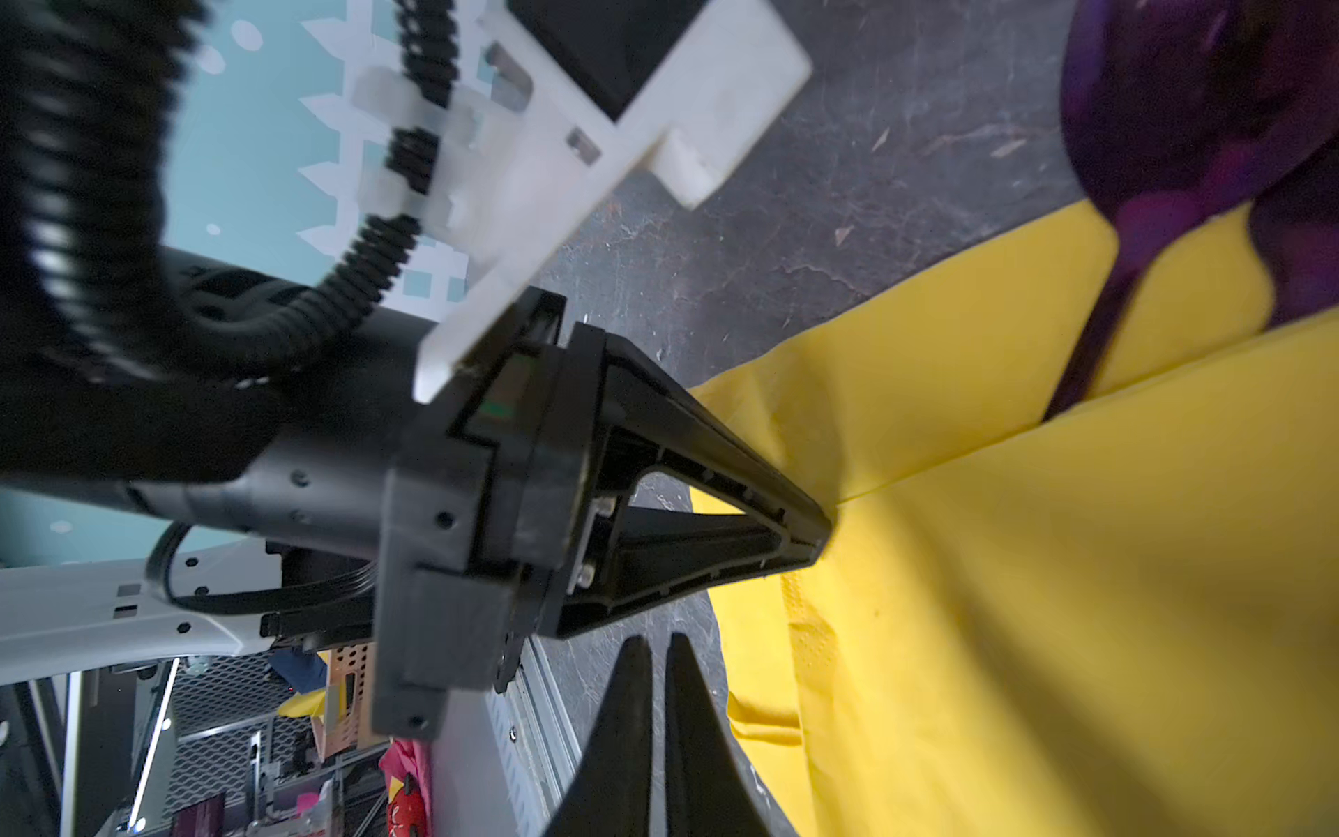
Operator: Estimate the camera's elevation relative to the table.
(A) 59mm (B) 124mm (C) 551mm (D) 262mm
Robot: B
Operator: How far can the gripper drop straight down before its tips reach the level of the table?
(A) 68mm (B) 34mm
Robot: A
